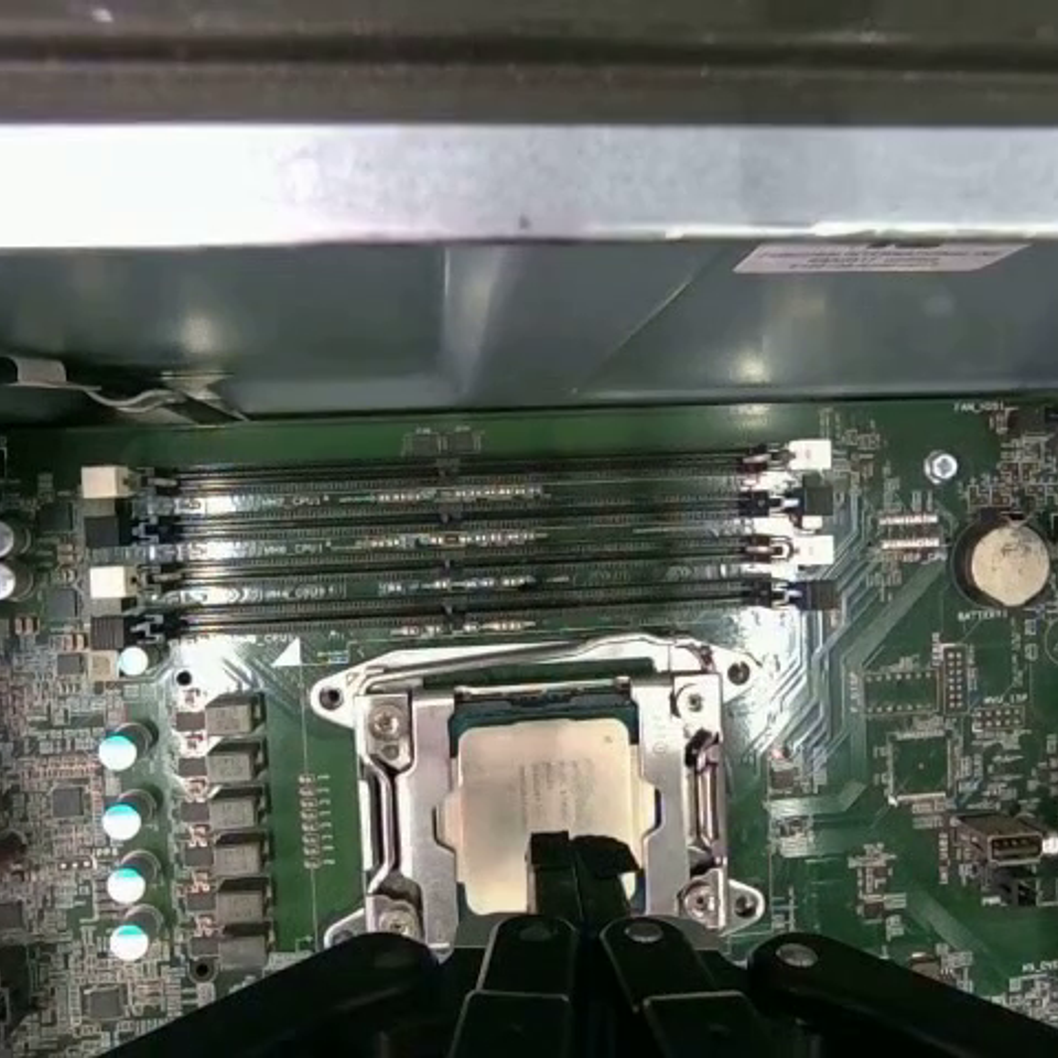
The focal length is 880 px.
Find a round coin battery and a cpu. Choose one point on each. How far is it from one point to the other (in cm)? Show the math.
Round coin battery: pixel (1003, 563), depth ≈ 20.6 cm
Cpu: pixel (547, 801), depth ≈ 19.4 cm
Difference across the image ≈ 12.0 cm
Depth difference = 20.6 - 19.4 = 1.2 cm
Distance = √(difference across the image² + depth difference²) = √(12.0² + 1.2²) = 12.1 cm
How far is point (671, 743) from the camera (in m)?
0.198
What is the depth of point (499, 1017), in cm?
9.0
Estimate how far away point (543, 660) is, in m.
0.199
